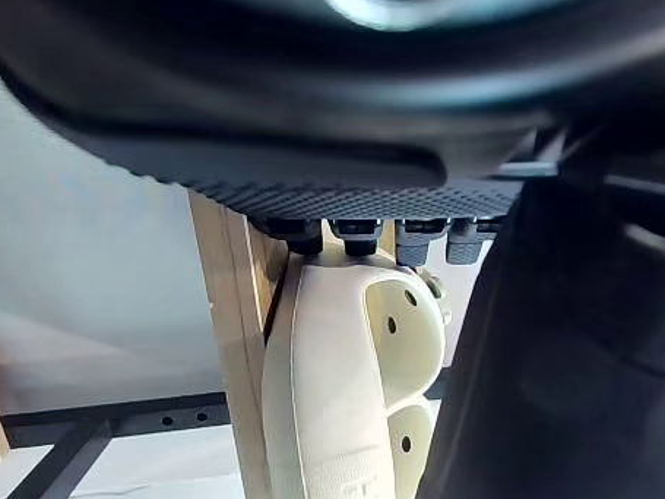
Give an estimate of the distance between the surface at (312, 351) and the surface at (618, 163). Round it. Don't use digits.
Nine centimetres

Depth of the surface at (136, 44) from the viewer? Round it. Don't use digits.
Five centimetres

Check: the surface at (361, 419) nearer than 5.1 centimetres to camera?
Nope

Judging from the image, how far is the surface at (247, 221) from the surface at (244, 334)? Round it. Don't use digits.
Three centimetres

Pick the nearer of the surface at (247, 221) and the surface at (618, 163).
The surface at (618, 163)

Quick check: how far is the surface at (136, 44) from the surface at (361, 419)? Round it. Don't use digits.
Ten centimetres

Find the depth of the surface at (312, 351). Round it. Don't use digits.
Twelve centimetres

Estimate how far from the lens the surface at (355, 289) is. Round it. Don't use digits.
Thirteen centimetres

